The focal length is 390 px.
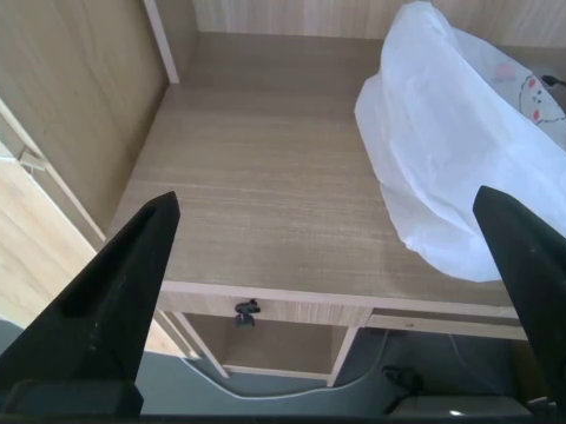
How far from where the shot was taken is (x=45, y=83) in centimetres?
35.3

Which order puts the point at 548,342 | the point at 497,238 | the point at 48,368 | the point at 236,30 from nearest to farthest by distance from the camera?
the point at 48,368 < the point at 548,342 < the point at 497,238 < the point at 236,30

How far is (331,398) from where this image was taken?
0.94 metres

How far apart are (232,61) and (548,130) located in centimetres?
43.5

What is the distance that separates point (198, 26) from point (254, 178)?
329mm

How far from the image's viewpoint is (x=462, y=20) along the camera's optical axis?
598mm

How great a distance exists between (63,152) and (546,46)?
0.72 m

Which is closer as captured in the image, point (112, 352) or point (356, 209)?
point (112, 352)

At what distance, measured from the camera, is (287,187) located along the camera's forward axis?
0.46 metres

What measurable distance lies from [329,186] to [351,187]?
0.087 feet

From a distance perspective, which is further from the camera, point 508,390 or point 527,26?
point 508,390

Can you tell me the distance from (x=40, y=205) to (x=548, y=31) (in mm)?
752

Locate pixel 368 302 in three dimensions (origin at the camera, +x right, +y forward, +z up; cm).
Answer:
(8.5, 38.2, -9.0)

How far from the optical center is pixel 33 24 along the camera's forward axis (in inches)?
13.04

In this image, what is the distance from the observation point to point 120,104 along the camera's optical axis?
0.47 meters

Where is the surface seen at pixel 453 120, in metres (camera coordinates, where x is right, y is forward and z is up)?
(0.153, 0.347, 0.082)

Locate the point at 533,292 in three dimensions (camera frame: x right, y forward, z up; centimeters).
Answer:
(6.2, 9.5, -2.0)

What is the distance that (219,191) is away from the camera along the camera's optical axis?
0.45m

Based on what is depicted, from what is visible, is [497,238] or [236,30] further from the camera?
[236,30]

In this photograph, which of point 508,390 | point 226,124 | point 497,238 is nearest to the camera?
point 497,238

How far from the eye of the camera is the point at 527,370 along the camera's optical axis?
35.62 inches

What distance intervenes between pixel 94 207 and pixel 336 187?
0.28 metres

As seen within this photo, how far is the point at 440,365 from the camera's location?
0.98 meters
